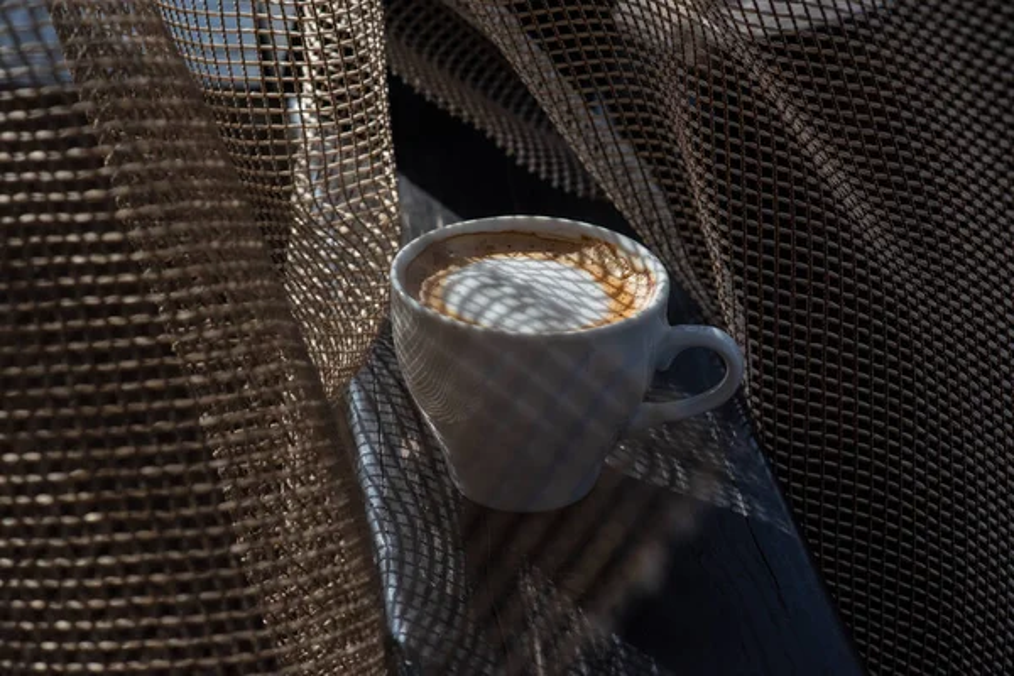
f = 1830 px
Where along the depth axis is the cup base @ <531, 504>, counting from the camera? Roughly is fine. Answer: 623 millimetres
Camera-to-cup rim @ <533, 228> range? Roughly is fine. Answer: 669 millimetres
Estimate the camera's range to the white ceramic cup @ <543, 379>. Roughly is fine. Answer: 586 millimetres
what is distance of point <575, 528> to the camera
Roughly is fine. Answer: 623 millimetres
What's the distance from my viewpoint to point <541, 365>? Roughly is fine. Answer: 584 millimetres
Which is nearer to the camera, would you say: point <109, 458> or point <480, 234>? Answer: Point <109, 458>
If you measured straight from point <541, 365> to the cup base @ <531, 504> with a ruler, what would you get? Roughly is fine. Answer: 62 millimetres
distance the white ceramic cup @ <543, 379> and the cup rim @ <533, 228>
Roughly is fine. Answer: 98 millimetres
